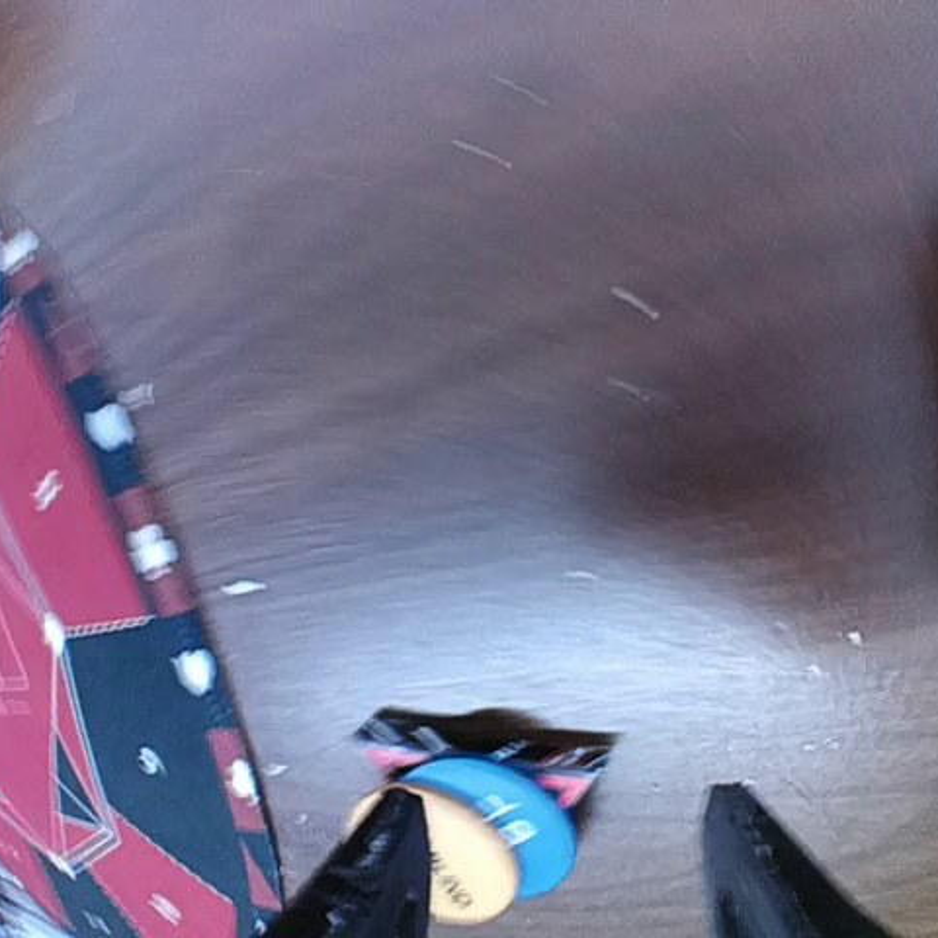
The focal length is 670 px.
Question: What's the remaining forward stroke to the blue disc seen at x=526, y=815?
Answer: About 3.8 cm

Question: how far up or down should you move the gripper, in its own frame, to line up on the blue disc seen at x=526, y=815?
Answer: Down 5.0 cm

